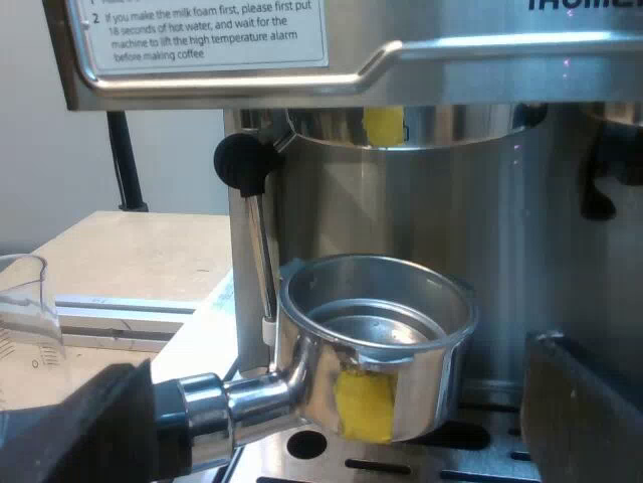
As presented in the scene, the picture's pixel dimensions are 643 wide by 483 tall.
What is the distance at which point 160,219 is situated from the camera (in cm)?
74.6

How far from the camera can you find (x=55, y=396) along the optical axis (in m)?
0.381

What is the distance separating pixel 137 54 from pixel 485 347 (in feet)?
0.739

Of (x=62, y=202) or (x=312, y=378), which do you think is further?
(x=62, y=202)

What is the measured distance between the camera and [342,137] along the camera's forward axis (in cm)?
19.7

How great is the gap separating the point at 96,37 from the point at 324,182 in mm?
146

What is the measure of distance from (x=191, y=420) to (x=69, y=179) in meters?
1.188

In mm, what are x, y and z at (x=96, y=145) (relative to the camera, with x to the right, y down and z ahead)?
(-453, -208, 1197)

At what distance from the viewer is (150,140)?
1.114 meters

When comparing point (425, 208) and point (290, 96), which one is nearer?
point (290, 96)

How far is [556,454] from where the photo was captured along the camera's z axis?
97mm

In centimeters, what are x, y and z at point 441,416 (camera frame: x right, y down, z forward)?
(3.3, 4.9, 18.5)

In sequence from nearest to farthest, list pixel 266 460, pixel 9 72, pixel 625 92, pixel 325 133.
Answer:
pixel 625 92, pixel 325 133, pixel 266 460, pixel 9 72

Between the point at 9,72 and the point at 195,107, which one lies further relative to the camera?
the point at 9,72

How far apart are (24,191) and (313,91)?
128.1 cm

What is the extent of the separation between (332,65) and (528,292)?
18.5cm

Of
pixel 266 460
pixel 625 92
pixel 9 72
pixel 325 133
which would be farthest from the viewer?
pixel 9 72

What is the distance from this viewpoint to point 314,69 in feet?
0.543

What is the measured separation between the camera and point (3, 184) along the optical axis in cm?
128.8

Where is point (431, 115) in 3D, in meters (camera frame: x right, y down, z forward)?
(0.030, -0.041, 0.184)

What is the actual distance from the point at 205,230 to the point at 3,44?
73.4 cm

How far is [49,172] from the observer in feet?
4.085

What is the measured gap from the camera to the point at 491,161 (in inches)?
11.20
